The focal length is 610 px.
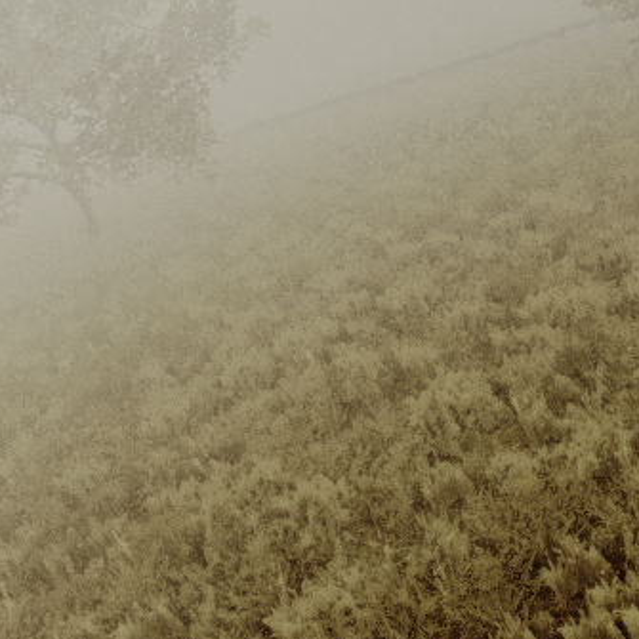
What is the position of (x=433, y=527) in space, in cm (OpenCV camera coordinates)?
(77, 137, 461)

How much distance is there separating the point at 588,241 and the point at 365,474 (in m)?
4.46

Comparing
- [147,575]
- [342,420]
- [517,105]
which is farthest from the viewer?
[517,105]

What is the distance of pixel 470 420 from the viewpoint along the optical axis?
5.88 metres

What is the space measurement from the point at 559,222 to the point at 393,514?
5386 mm

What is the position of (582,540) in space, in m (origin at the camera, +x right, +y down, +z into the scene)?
(1.83, 1.49, 4.82)

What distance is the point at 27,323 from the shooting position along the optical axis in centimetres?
1360

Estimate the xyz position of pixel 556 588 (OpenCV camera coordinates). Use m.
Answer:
(1.47, 1.63, 4.35)

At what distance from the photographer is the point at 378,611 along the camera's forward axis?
14.2 ft

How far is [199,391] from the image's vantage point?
761 centimetres

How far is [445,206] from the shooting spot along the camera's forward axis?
10.5 m

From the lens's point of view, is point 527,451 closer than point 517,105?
Yes

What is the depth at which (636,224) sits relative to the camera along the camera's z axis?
8431 mm

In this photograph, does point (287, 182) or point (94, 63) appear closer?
point (287, 182)

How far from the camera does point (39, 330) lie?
11.6 metres

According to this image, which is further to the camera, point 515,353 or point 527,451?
point 515,353

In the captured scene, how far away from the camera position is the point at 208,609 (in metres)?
4.81

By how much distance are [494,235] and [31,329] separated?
30.5 feet

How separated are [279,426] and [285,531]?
0.87 metres

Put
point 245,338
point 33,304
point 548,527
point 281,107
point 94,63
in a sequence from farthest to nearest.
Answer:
point 281,107 → point 94,63 → point 33,304 → point 245,338 → point 548,527

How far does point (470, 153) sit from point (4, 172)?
13.4 metres

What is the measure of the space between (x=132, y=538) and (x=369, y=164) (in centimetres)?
1276

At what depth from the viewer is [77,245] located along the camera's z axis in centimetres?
2048
